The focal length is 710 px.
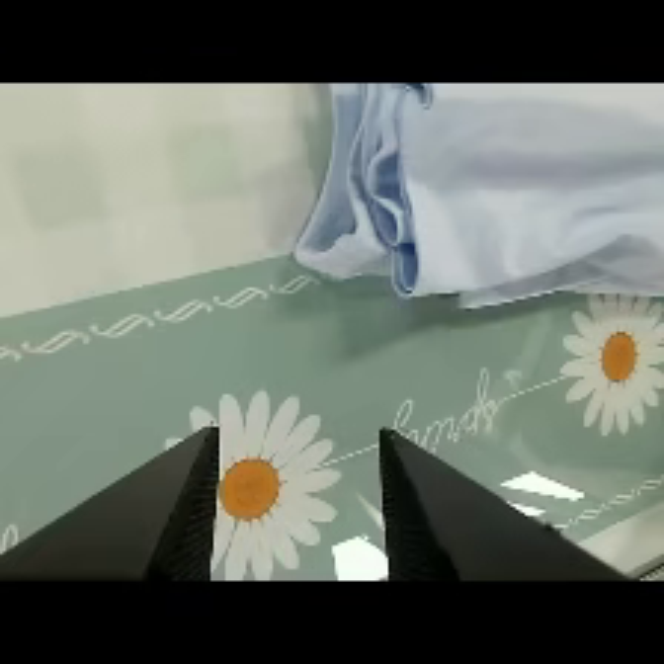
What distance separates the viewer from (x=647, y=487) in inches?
22.57

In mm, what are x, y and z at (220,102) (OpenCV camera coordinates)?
(-48, -132, 390)

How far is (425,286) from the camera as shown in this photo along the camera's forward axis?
0.44 m

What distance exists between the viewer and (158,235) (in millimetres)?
380

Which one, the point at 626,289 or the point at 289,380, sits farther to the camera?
the point at 626,289

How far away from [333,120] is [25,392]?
23.1 centimetres

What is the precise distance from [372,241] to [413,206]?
0.04m

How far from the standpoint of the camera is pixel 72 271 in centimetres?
36.2

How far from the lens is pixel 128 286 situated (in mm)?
376

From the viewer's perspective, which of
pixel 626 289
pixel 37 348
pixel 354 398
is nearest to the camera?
pixel 37 348

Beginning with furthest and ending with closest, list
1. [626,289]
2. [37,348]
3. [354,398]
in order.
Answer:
1. [626,289]
2. [354,398]
3. [37,348]

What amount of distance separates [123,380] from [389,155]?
21.1cm

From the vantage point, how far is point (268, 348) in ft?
1.36

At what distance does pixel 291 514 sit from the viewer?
0.43m

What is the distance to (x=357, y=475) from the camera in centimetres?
45.0

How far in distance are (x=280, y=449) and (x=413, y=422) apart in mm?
95

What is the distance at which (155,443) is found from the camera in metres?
0.39

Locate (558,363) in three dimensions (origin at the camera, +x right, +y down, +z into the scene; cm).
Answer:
(18.2, 1.4, 51.8)

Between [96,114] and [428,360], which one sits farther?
[428,360]

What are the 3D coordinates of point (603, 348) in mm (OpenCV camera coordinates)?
(222, 4, 538)

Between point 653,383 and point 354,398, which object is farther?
point 653,383

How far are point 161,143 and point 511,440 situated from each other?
1.014ft

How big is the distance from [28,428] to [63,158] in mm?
137
